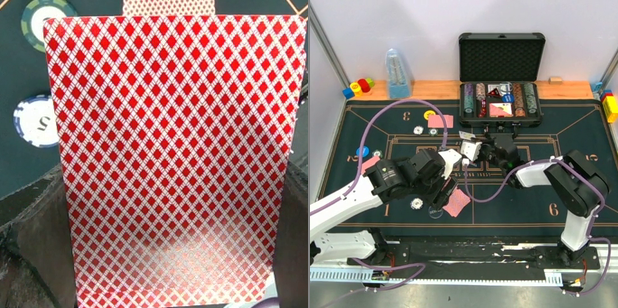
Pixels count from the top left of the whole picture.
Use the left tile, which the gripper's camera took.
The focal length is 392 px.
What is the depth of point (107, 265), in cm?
11.9
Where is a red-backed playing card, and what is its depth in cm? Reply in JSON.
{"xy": [175, 152], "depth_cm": 10.5}
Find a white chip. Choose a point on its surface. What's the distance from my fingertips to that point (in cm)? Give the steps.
Where the fingertips would meet: at (178, 158), depth ≈ 14.9 cm
White chip: at (35, 122), depth ≈ 29.4 cm
Forward = object depth - fingertip depth = 29.4 - 14.9 = 14.5 cm
Right of the fingertips ≈ -10.9 cm
Down from the fingertips ≈ -1.0 cm
Total distance = √(forward² + right² + down²) = √(14.5² + (-10.9)² + (-1.0)²) = 18.2 cm
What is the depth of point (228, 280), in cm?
12.6
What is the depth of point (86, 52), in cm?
9.3
